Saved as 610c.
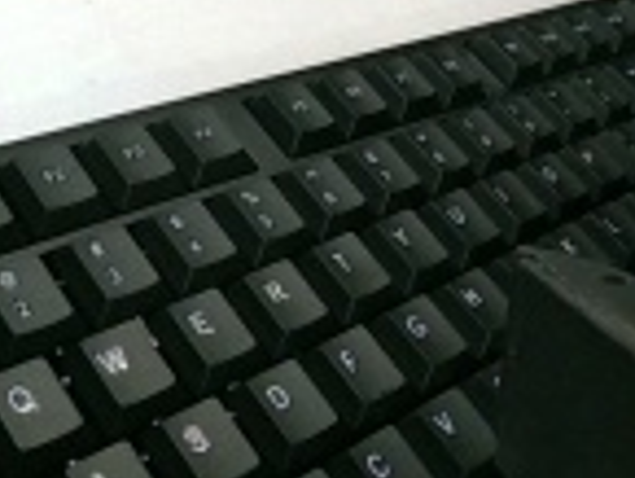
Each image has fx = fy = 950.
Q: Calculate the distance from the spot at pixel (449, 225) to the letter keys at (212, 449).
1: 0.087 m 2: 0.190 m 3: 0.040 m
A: 1
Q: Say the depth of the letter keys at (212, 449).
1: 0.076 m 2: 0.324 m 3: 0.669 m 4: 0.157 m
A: 4
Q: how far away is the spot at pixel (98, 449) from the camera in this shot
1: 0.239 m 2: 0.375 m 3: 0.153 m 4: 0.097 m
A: 3
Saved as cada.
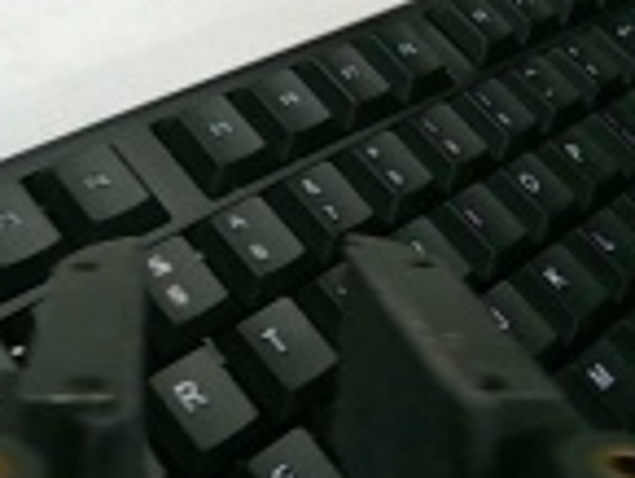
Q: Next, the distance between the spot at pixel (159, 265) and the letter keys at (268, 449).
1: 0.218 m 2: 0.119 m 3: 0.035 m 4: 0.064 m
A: 3
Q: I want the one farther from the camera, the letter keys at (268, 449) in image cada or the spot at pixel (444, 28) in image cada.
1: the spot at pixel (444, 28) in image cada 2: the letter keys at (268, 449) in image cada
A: 1
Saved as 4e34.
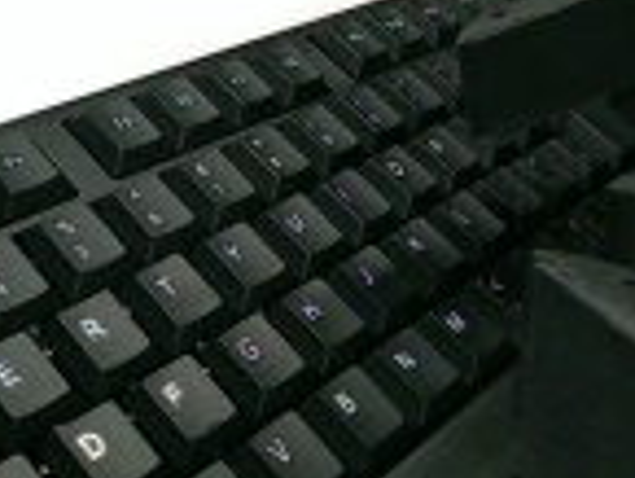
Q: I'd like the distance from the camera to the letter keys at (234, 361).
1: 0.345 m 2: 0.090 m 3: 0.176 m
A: 3
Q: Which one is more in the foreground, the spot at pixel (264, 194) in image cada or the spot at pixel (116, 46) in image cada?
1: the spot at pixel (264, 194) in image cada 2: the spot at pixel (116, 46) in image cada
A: 1
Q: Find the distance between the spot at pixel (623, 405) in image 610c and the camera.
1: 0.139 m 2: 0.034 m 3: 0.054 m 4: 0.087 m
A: 4
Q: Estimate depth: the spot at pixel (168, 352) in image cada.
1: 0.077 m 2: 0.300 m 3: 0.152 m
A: 3
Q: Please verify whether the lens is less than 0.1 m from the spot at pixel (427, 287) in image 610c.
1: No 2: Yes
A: 1
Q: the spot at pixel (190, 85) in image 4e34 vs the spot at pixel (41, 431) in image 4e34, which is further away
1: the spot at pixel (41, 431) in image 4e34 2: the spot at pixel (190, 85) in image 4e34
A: 2
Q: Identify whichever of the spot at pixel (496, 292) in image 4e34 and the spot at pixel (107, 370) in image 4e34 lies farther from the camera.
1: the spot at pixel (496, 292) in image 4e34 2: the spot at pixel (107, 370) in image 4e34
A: 1
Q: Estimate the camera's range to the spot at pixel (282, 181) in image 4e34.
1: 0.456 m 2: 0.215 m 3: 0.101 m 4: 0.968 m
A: 2
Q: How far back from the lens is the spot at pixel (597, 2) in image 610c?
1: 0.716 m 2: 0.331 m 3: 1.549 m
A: 2
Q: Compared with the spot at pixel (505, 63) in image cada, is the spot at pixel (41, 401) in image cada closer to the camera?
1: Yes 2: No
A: 1
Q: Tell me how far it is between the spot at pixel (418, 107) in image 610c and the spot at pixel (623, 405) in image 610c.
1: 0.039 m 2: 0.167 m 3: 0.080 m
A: 2
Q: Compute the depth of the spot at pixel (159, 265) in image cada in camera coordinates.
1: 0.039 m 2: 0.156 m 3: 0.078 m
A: 2
